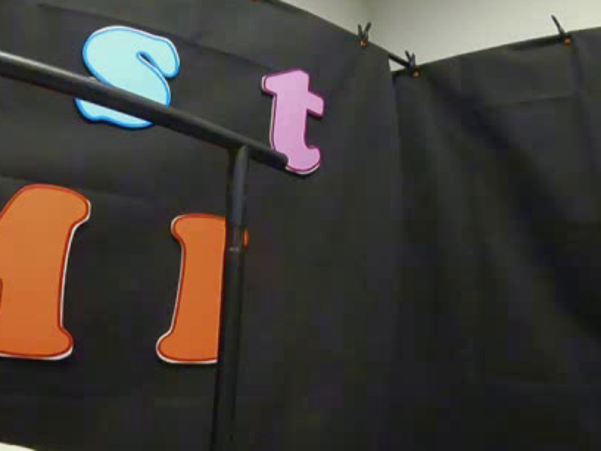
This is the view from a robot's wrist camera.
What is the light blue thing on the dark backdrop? A letter s
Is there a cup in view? No, there's no cup.
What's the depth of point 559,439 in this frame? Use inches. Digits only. 35.3
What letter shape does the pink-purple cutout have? A lowercase t
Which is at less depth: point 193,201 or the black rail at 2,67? black rail at 2,67
